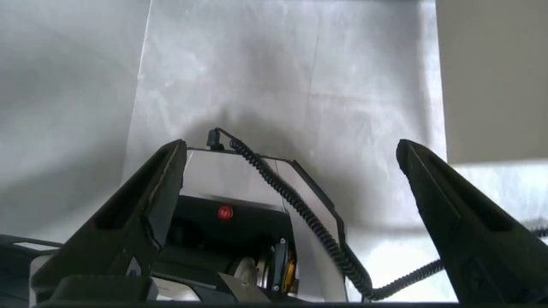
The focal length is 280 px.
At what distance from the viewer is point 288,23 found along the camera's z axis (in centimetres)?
80.3

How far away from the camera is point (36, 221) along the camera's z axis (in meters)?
0.67

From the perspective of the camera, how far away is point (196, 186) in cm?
56.4

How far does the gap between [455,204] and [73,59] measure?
86.2 cm

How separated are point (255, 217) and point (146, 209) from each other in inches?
18.37

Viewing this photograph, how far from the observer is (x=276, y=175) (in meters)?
0.53

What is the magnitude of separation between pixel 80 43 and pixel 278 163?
2.001 feet

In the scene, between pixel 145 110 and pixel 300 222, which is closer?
pixel 300 222

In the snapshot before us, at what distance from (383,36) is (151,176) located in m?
0.79

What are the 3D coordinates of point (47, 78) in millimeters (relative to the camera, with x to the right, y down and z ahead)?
(-525, -178, 647)

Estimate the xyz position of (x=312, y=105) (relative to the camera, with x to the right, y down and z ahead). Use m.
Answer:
(0.110, -0.135, 0.776)

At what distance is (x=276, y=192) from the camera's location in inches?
20.66

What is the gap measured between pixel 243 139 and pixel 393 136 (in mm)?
406

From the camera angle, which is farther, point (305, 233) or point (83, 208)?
point (83, 208)

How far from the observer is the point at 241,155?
1.770ft

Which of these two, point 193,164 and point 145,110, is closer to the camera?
point 193,164

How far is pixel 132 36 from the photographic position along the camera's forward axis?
2.774 ft

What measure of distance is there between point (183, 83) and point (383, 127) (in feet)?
1.97

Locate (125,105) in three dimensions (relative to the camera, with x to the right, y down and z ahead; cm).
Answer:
(-45.6, -15.1, 86.2)

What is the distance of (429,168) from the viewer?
0.398ft

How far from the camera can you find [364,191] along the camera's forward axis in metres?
0.74
